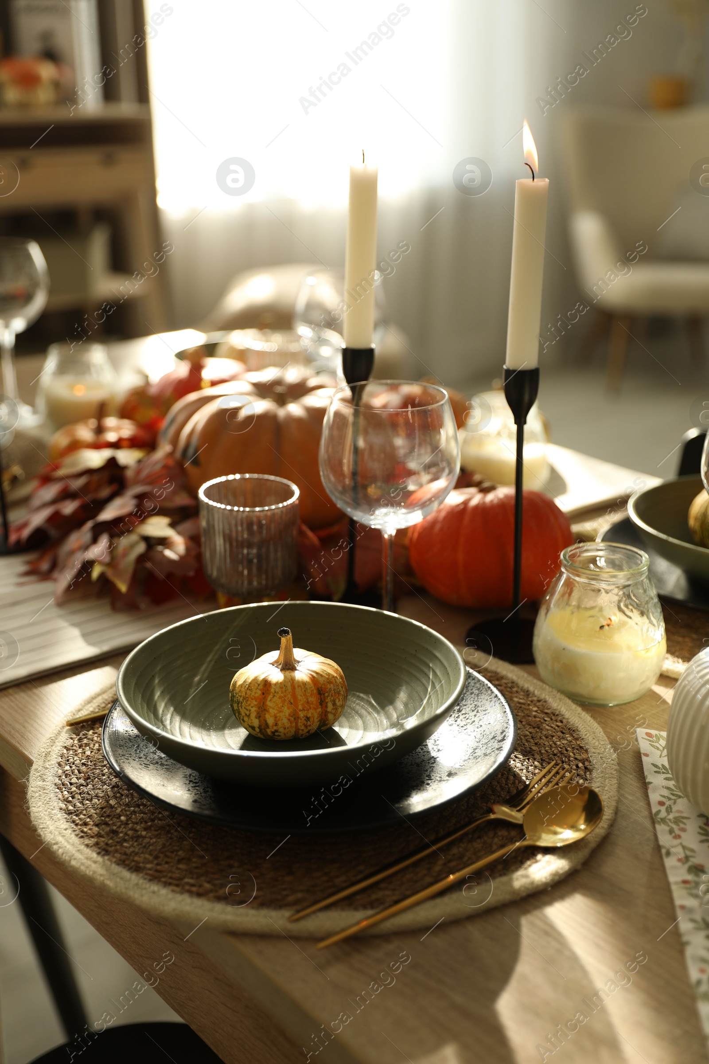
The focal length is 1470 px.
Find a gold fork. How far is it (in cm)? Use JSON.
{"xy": [418, 854], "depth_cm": 88.0}
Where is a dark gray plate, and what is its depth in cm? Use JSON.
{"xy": [344, 797], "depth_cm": 89.9}
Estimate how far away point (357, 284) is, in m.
1.163
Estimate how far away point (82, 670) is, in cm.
112.8
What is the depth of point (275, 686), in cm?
91.9
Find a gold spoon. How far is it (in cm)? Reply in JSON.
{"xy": [538, 830], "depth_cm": 90.2}
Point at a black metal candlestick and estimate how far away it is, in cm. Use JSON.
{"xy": [512, 623], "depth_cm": 118.0}
